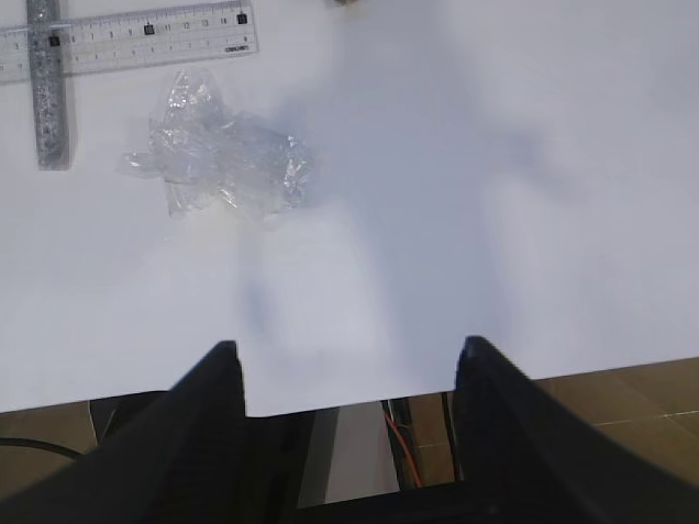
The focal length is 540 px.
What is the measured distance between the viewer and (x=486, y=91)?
289mm

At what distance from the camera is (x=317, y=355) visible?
315mm

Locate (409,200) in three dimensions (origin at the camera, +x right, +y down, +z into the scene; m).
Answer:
(0.034, -0.034, 0.300)

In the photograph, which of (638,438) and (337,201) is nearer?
(337,201)

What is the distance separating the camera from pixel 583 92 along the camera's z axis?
0.939 ft

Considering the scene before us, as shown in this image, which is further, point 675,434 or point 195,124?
point 675,434

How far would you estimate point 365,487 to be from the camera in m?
0.792

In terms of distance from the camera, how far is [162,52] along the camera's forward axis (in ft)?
0.972

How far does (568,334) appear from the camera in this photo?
0.998 ft

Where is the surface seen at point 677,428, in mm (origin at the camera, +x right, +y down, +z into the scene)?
(624, 317, 1045)

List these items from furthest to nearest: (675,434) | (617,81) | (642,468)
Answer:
1. (675,434)
2. (617,81)
3. (642,468)

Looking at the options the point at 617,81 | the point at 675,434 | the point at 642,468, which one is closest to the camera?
the point at 642,468

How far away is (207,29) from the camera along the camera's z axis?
0.293 m

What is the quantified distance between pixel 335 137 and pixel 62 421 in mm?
1011

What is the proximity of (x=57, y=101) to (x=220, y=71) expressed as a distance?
9.1 centimetres

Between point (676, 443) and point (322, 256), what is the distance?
40.87 inches

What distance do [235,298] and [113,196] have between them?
0.298 ft

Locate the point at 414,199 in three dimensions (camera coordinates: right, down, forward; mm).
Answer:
(37, -35, 300)

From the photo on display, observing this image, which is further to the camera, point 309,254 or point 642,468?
point 309,254

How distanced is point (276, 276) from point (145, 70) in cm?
13.6

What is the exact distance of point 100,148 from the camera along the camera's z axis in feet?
1.006

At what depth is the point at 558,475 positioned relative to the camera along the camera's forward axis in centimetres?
7.0

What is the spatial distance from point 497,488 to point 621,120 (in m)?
0.253
